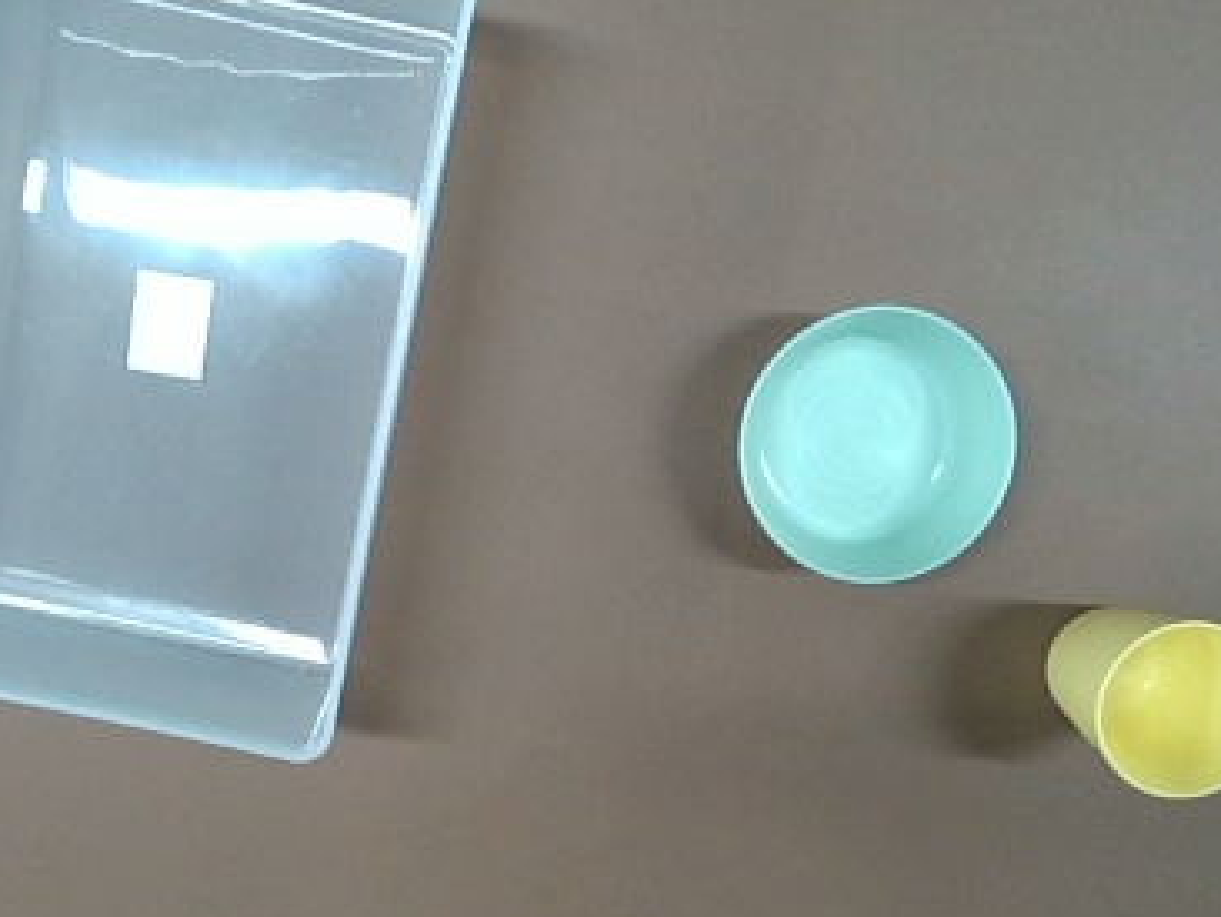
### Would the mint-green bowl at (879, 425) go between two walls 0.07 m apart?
No.

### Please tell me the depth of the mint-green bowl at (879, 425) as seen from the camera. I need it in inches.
23.6 in.

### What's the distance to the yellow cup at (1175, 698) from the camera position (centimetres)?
60.0 cm.

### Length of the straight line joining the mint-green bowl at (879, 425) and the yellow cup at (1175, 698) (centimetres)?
18.9 cm.

